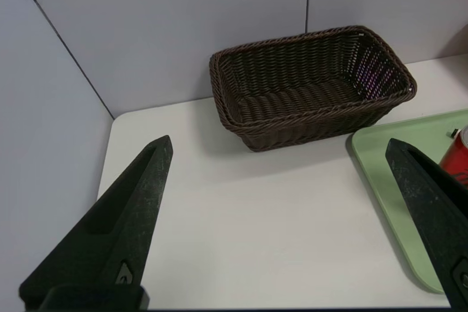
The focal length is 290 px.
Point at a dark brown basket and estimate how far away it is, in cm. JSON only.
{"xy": [306, 87], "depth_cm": 57.7}
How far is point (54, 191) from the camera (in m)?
0.387
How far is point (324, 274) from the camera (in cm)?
36.5
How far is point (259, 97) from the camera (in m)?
0.570
